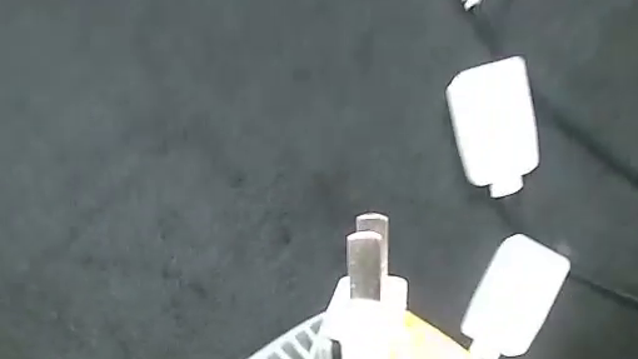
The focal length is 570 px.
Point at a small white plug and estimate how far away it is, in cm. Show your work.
Position in the image: (488, 96)
Opposite edges: (482, 65), (509, 194)
Apparent size = sqrt((509 - 482)**2 + (194 - 65)**2) = 132 px
Physical size ~ 6.1 cm
Depth = focal length * physical size / apparent size = 570 * 6.1 / 132 = 26.3 cm
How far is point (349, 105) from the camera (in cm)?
27.4
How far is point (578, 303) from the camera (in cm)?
27.2
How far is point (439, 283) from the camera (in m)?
0.272
